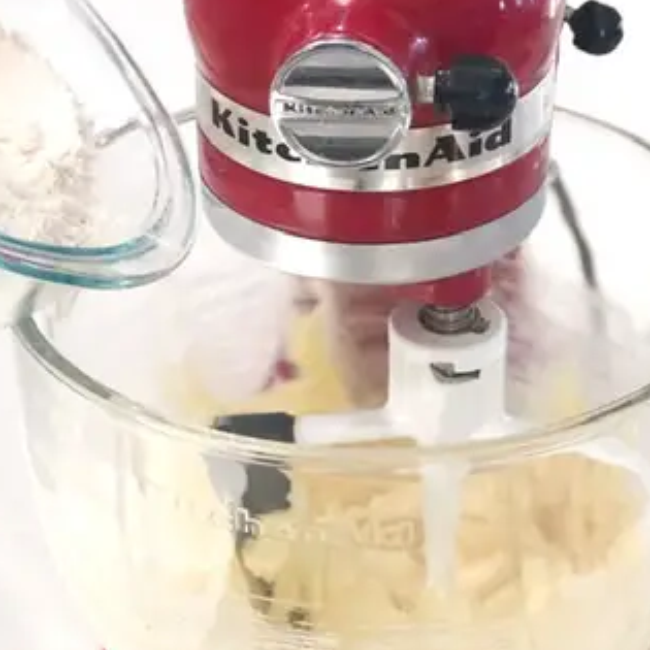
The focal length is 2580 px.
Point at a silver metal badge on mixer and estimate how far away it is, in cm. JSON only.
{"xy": [364, 139], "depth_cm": 74.9}
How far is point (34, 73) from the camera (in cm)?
87.7
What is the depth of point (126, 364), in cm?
107.6
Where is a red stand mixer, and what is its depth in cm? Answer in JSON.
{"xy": [395, 182], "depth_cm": 76.5}
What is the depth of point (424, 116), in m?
0.756
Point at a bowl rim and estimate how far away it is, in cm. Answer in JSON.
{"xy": [434, 452], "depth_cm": 82.5}
